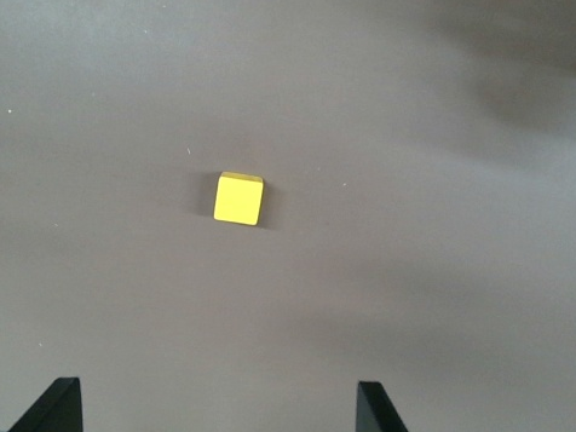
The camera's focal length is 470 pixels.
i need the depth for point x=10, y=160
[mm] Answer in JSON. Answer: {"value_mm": 554}
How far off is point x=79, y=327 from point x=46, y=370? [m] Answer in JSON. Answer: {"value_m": 0.085}
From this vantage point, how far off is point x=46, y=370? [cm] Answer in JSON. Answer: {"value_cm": 61.7}
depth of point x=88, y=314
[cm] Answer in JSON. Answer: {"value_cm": 60.1}
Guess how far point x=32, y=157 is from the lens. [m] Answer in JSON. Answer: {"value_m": 0.554}
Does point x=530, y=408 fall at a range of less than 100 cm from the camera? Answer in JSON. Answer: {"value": true}
